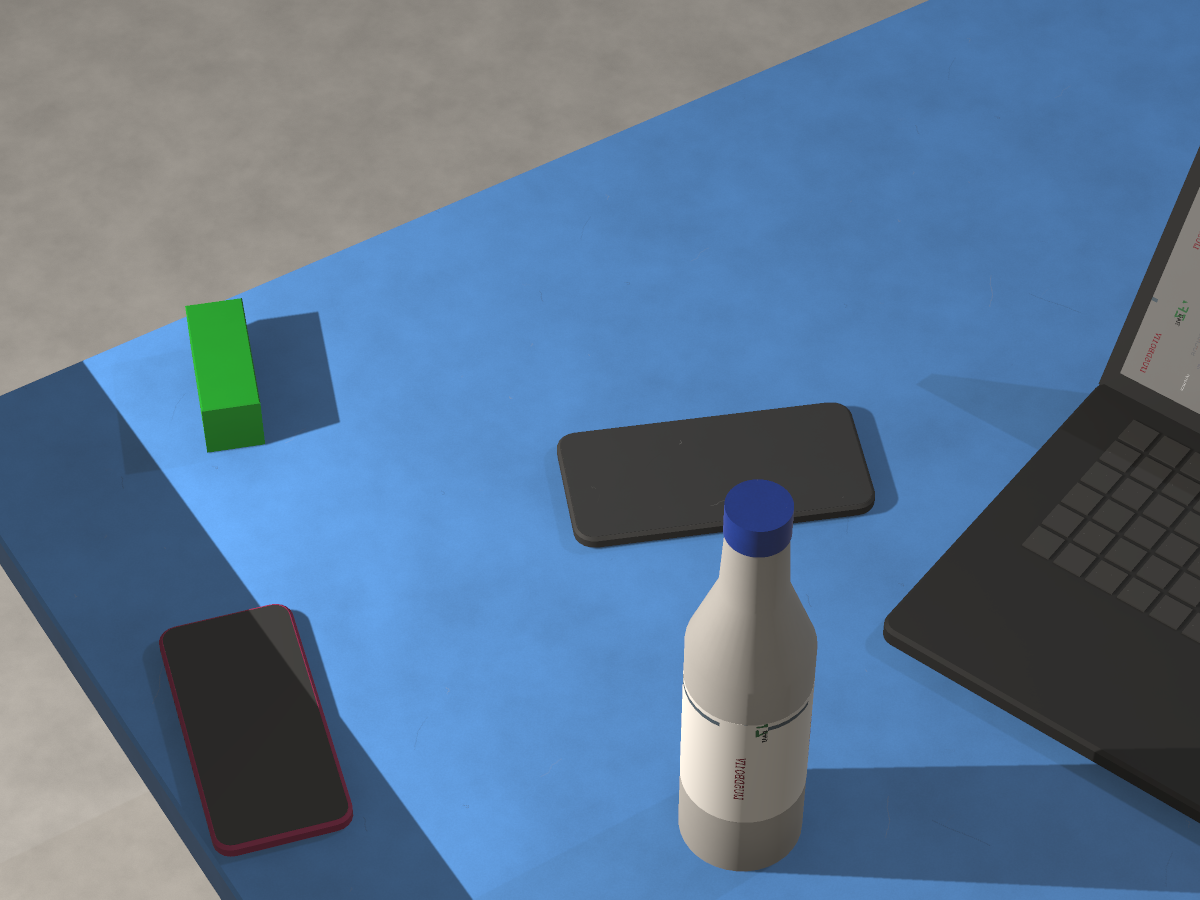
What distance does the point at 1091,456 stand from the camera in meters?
1.65

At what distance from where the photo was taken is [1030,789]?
1514mm

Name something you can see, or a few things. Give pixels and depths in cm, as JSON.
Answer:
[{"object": "block", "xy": [225, 375], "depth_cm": 165.4}, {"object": "bottle", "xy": [747, 693], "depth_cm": 137.9}]

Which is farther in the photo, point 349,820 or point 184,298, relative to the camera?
point 184,298

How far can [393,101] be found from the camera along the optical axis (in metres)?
3.13

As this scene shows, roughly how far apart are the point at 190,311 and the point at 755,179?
34.6cm

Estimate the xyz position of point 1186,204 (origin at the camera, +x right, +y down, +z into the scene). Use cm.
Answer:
(31.0, -13.0, 164.1)

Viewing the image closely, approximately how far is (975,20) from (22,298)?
1.30 meters

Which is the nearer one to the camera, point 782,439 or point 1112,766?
point 1112,766

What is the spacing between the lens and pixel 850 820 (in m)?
1.50

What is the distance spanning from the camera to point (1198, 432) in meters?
1.66

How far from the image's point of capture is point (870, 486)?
64.39 inches

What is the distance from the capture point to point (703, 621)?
1380mm

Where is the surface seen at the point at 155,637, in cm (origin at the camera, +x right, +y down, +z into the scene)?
(-22.6, 9.5, 157.6)

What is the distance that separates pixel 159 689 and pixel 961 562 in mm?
413

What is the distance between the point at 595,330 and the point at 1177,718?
40.0 cm

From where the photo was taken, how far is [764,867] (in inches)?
58.35

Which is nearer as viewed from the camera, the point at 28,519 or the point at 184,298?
the point at 28,519
